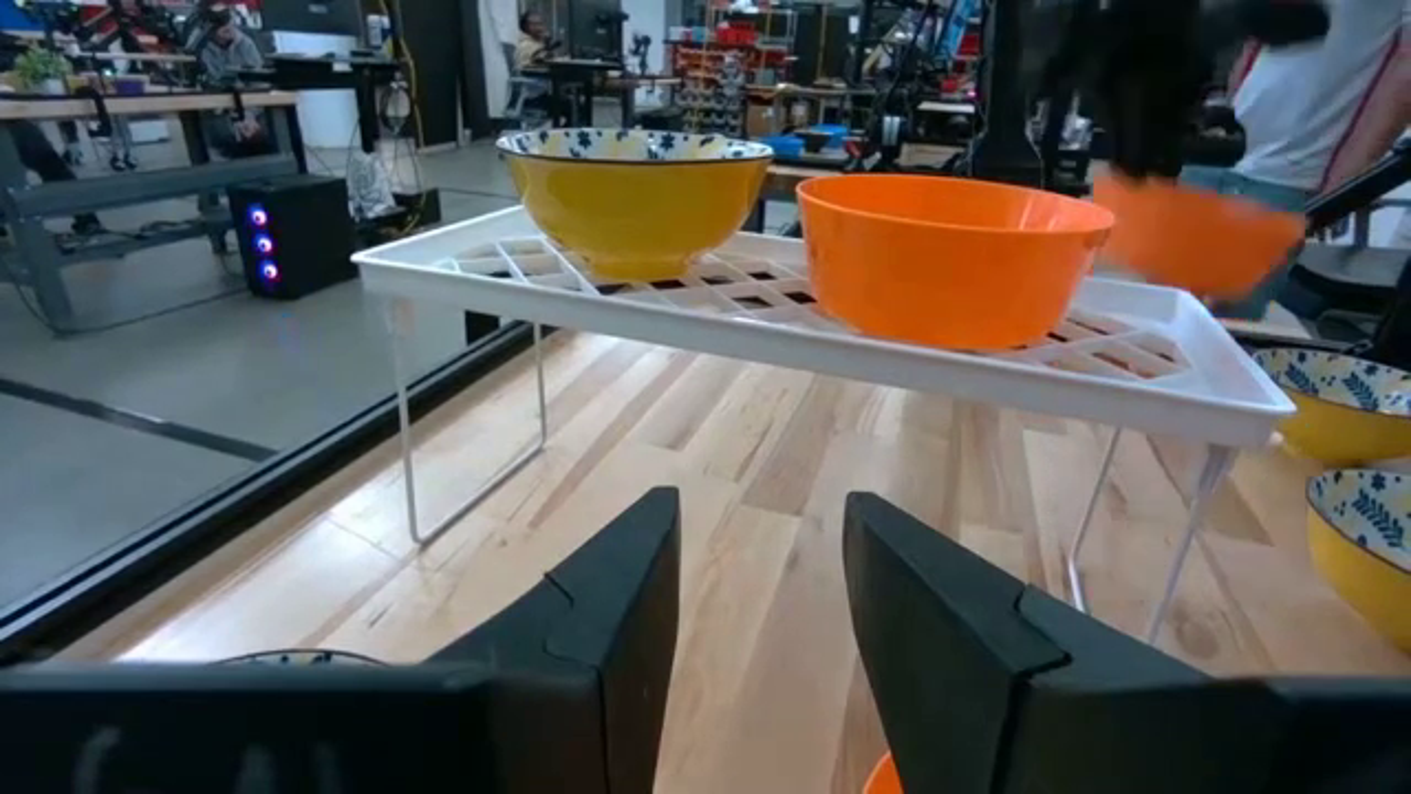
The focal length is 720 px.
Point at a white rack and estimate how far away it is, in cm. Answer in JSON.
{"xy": [1138, 365], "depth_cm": 26.2}
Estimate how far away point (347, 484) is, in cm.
42.3
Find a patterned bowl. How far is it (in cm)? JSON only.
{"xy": [640, 197], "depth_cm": 27.8}
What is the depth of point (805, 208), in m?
0.273
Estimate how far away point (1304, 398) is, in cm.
49.1
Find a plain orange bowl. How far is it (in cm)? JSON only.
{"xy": [949, 256], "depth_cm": 23.4}
